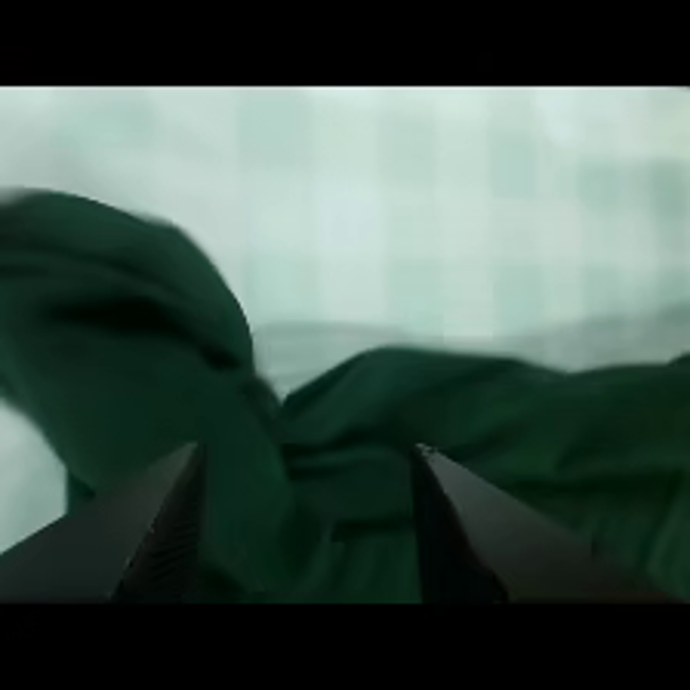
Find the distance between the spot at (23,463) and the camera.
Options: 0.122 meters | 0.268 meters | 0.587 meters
0.268 meters

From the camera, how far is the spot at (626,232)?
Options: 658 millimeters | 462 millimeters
462 millimeters

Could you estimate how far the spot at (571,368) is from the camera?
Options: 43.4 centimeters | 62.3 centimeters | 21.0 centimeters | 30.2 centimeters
43.4 centimeters

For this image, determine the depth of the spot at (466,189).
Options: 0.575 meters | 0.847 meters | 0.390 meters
0.390 meters

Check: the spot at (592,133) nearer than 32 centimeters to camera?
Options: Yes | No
No

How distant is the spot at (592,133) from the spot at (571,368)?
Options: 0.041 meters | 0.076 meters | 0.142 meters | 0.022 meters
0.142 meters

